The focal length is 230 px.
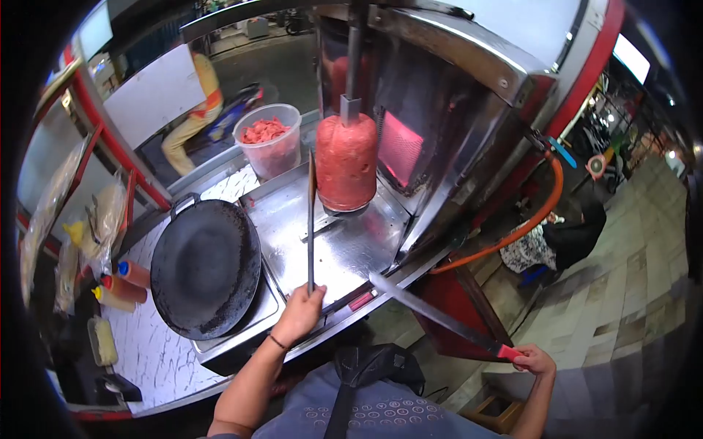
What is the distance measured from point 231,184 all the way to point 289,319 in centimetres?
58.9

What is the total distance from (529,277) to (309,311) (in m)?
2.303

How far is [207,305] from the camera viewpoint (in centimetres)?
37.9

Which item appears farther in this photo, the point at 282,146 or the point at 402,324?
the point at 402,324

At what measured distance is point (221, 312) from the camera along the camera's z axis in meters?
0.377

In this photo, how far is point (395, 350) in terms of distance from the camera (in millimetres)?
451

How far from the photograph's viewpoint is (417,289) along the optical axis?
1099mm

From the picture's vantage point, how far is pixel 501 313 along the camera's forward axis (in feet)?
5.049

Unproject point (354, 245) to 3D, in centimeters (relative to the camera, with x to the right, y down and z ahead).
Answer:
(-1.5, 4.6, 59.0)

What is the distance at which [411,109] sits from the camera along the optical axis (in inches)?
14.72

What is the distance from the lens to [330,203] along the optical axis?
1.539 feet

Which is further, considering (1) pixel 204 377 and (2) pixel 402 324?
(2) pixel 402 324

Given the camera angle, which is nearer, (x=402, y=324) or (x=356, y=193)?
(x=356, y=193)

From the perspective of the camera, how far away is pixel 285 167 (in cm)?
69.4

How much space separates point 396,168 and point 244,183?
1.712 ft

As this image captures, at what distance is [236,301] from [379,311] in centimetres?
116.3

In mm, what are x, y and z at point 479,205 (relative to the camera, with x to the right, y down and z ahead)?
(309, -58, 525)

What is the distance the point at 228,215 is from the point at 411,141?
0.442m

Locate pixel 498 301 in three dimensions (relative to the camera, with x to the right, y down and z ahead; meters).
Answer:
(1.189, 0.634, 1.589)

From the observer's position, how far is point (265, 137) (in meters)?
0.606

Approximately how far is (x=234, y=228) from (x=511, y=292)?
2153 mm
